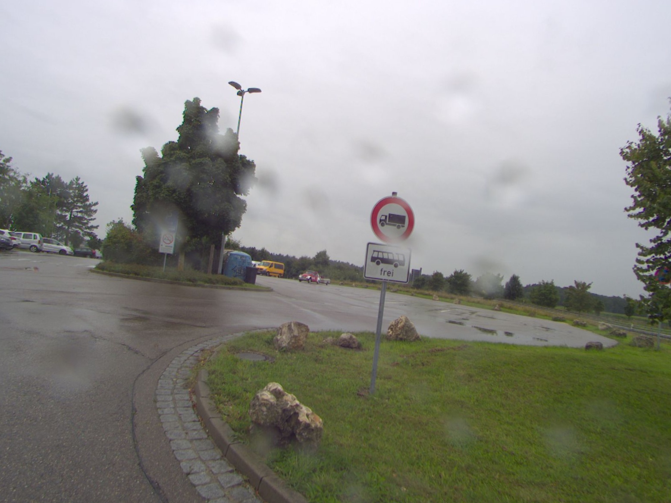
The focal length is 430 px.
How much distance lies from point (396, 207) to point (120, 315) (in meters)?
6.03

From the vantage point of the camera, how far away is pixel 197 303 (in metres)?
11.7

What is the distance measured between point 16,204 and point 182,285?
179 feet

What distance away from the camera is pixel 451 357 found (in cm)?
792

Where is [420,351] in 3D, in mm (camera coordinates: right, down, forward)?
(1636, 1864, 8151)

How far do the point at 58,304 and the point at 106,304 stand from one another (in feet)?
3.03

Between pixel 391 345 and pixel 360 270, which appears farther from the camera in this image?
pixel 391 345

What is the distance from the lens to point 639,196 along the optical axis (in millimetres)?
6476

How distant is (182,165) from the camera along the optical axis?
1760 centimetres

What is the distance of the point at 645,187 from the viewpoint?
6.82 m

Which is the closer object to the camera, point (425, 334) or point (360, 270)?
point (360, 270)

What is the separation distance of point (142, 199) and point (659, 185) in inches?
1051

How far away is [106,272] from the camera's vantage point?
1746cm

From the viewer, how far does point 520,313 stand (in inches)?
1738

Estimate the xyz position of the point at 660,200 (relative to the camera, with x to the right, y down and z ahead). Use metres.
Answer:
(4.86, -0.73, 6.46)

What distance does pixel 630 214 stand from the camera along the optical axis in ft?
23.1

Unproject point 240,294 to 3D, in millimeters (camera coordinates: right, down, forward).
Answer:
(-3684, 1593, 16370)

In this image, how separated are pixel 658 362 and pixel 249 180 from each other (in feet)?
51.4

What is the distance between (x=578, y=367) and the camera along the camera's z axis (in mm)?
8532

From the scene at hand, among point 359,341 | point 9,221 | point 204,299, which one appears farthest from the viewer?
point 9,221

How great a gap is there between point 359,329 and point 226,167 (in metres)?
11.9

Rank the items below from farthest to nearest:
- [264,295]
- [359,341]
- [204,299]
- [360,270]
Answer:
[264,295]
[204,299]
[359,341]
[360,270]

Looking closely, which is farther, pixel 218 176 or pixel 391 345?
pixel 218 176
